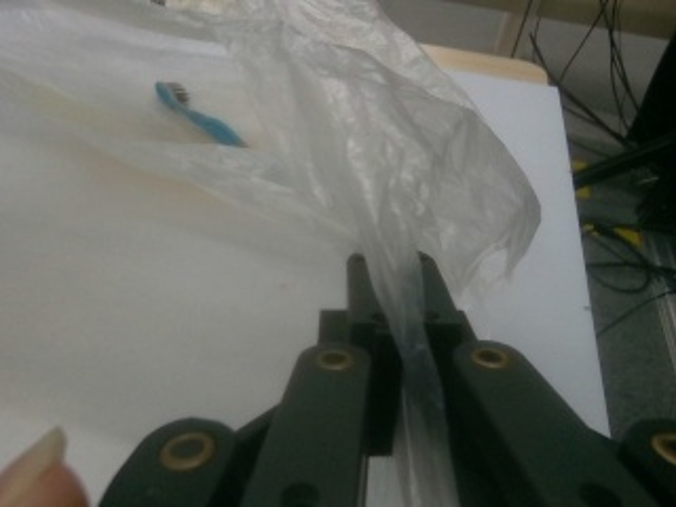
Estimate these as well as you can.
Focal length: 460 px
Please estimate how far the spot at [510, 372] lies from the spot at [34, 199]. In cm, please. 29.7 cm
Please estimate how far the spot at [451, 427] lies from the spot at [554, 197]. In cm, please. 27.5 cm
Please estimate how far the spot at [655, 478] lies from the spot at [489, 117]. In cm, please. 35.1 cm
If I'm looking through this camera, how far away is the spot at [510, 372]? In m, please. 0.067 m
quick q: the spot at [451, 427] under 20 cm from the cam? yes
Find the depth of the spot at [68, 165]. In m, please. 0.297 m
